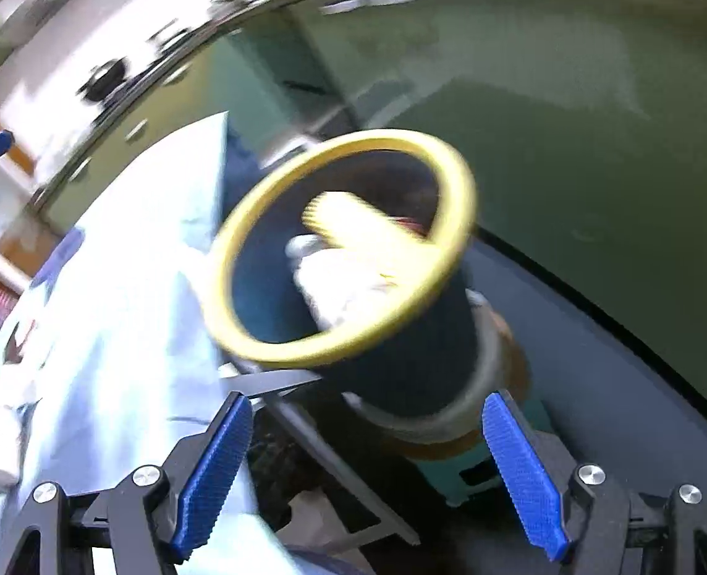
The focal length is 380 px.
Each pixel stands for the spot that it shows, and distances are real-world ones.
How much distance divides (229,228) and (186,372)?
174mm

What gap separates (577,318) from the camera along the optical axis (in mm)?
782

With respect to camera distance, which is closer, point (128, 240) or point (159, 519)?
point (159, 519)

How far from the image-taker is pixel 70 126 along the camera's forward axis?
1334 millimetres

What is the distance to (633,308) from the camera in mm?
604

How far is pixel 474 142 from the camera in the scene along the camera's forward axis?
702 millimetres

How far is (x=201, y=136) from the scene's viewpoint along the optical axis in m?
0.48

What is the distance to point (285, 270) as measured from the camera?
0.40 meters

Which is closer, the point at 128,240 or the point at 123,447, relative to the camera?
the point at 123,447

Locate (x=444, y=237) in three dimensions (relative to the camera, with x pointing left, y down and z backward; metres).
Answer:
(-0.055, -0.031, -0.227)

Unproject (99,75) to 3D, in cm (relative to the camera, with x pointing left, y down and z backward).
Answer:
(125.5, -106.2, -134.6)

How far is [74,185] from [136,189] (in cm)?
147.8

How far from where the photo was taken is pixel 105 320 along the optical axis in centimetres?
29.0

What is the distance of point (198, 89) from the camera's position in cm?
151.3

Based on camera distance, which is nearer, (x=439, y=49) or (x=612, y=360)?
(x=439, y=49)

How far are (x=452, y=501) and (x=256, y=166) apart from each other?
29.07 inches

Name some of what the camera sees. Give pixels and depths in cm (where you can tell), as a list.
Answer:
- ribbed wrapper (361,226): 26.6 cm
- bin (416,366)
- pale blue cloth (120,328): 26.7 cm

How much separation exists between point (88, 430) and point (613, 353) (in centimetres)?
91.6
